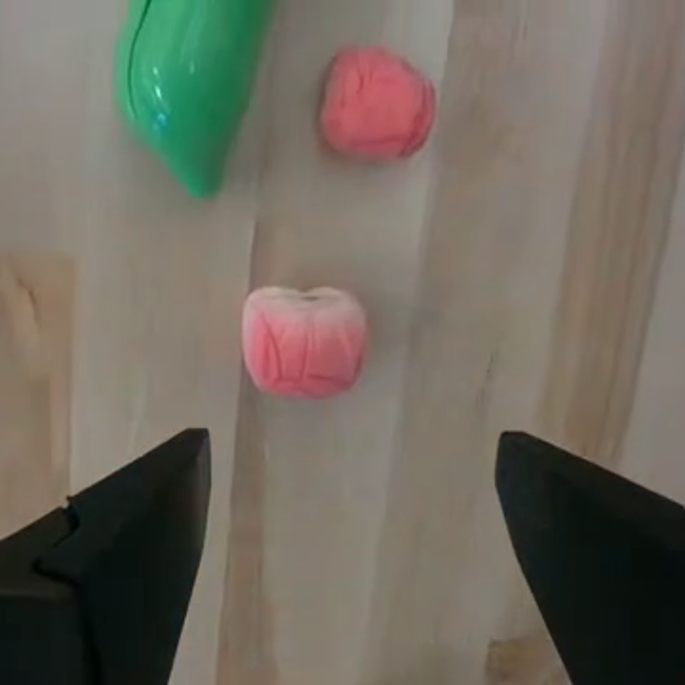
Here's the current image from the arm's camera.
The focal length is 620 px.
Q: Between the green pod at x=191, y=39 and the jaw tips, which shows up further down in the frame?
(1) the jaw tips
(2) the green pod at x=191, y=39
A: 1
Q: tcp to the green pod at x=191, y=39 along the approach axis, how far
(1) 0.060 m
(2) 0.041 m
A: 2
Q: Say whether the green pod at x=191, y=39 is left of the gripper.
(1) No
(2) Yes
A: 2
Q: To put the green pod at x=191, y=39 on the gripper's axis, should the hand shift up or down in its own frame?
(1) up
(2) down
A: 1
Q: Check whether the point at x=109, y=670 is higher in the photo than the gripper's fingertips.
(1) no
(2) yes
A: 1
